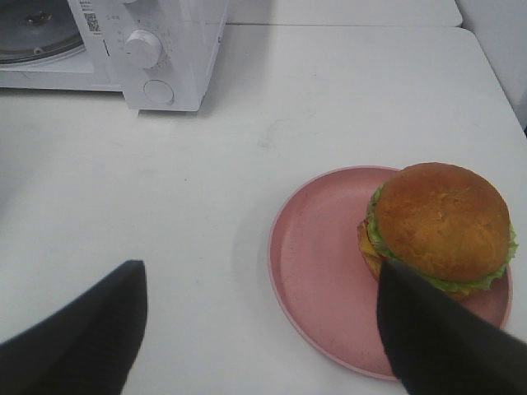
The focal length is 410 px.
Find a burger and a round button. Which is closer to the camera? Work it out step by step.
Burger: at (438, 220), depth ≈ 29.0 cm
Round button: at (158, 90), depth ≈ 50.1 cm
Compare the depths: 29.0 < 50.1
Closer: burger
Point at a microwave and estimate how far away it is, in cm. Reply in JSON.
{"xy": [146, 49], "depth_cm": 44.0}
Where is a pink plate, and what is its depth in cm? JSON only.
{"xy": [324, 285], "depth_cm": 37.1}
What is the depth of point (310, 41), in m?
0.656
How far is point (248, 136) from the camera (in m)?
0.513
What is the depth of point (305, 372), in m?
0.328
